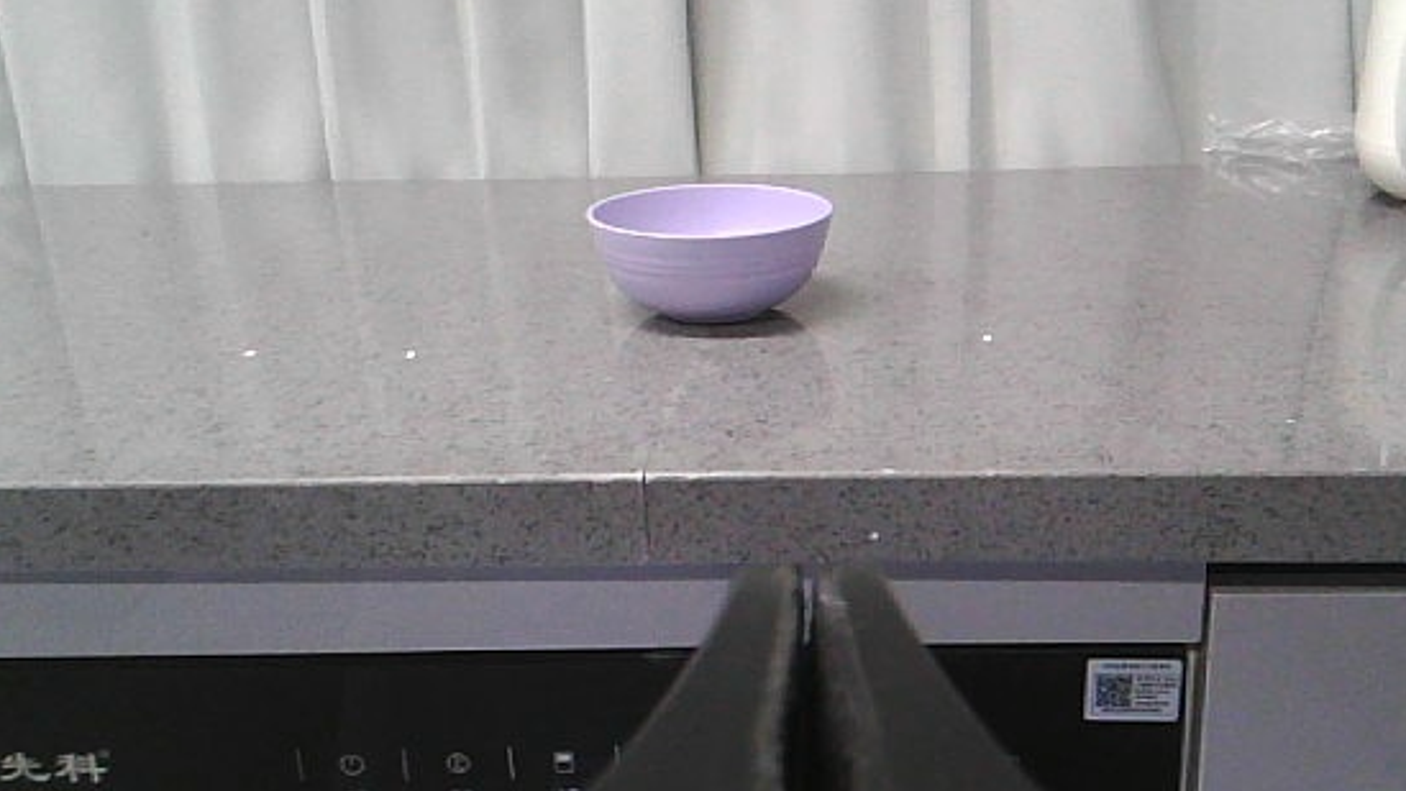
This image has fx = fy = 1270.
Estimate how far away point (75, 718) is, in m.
0.565
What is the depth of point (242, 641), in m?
0.547
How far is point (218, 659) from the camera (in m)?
0.552
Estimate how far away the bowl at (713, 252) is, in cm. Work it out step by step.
Actual size ≈ 11.5 cm
Edges: (600, 252), (820, 252)
Size in the image = 820 − 600 = 220 px
Depth = focal length × actual size / size in the image = 1270 × 11.5 / 220 = 66.4 cm
